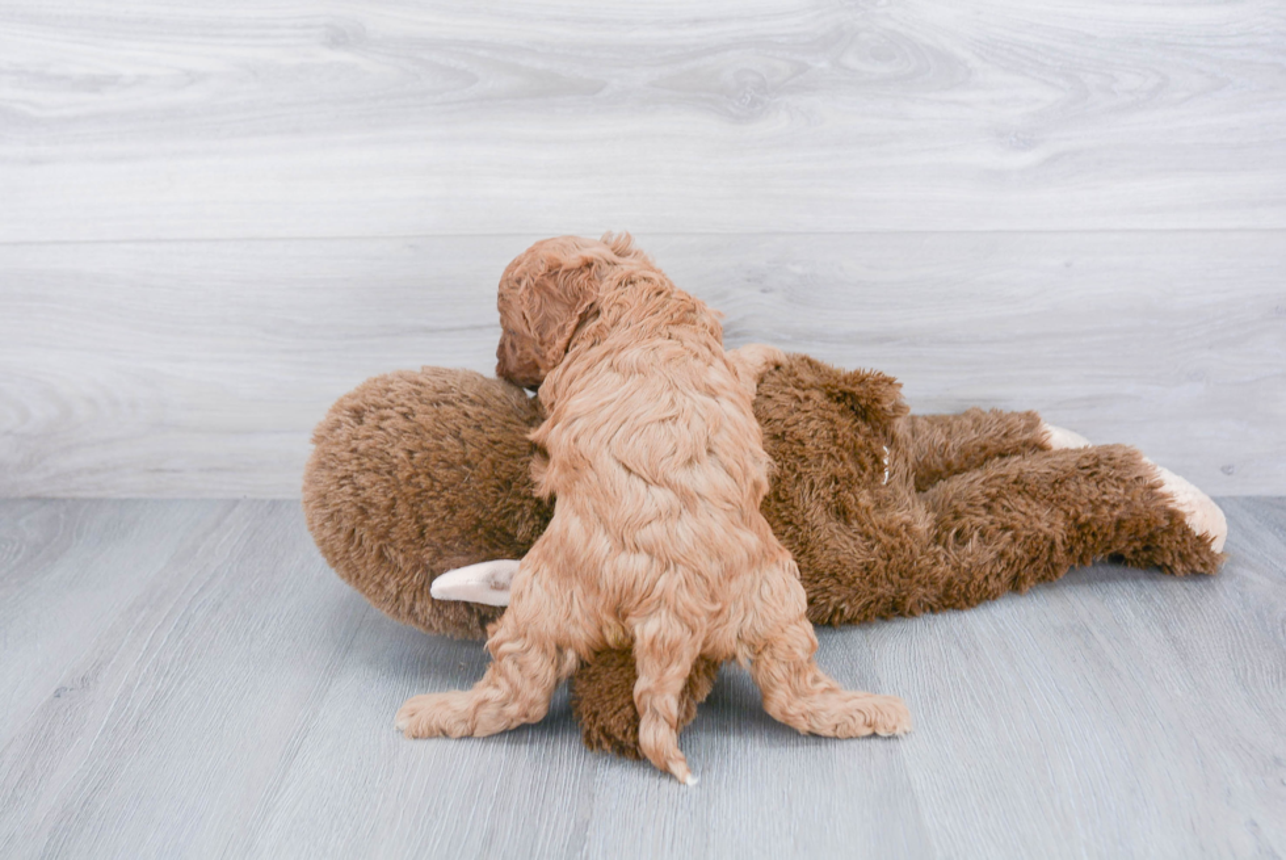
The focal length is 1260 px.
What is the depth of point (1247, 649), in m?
0.806
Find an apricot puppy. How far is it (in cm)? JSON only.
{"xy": [644, 511], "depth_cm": 67.3}
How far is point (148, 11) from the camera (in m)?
0.928
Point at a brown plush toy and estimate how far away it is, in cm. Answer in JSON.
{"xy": [822, 506], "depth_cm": 82.1}
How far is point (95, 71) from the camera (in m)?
0.943
